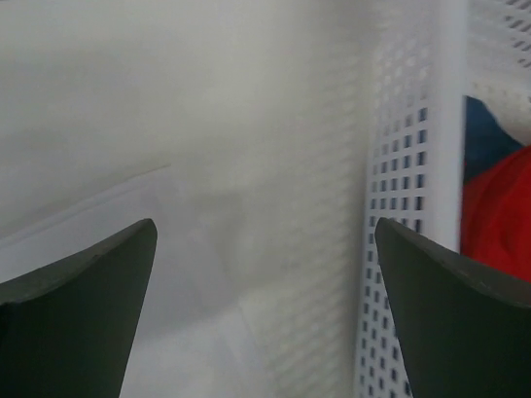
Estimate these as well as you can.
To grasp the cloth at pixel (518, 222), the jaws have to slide right.
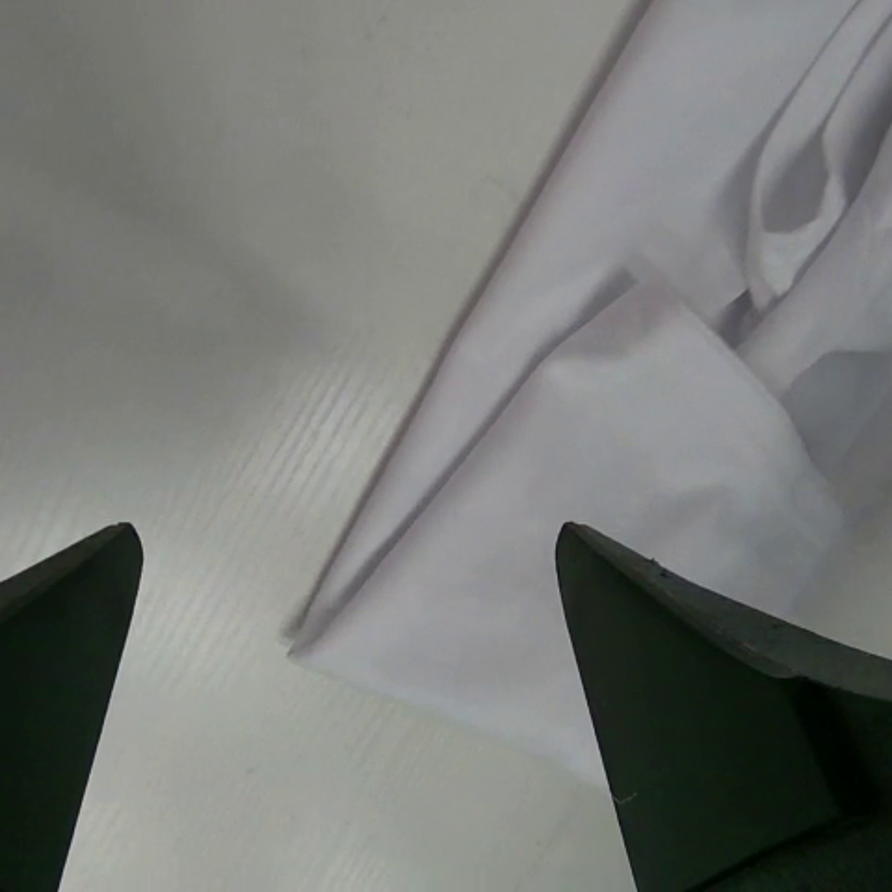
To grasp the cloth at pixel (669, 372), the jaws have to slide right.
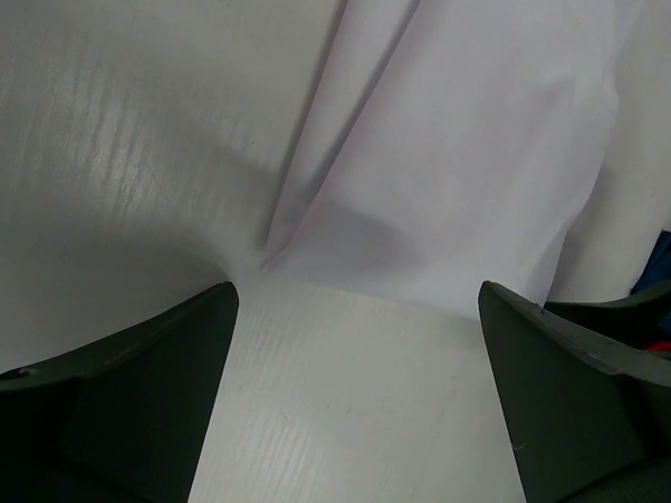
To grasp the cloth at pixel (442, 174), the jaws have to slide right.
